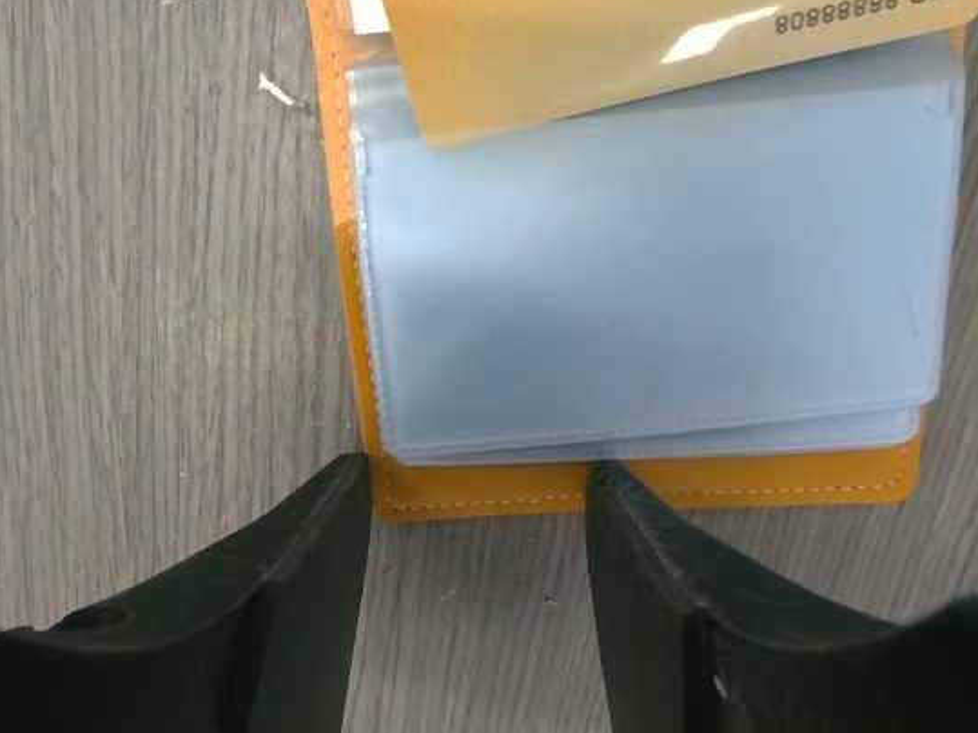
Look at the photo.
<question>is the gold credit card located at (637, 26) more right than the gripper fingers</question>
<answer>Yes</answer>
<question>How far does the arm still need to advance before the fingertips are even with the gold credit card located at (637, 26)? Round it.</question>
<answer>Around 3 centimetres to go.</answer>
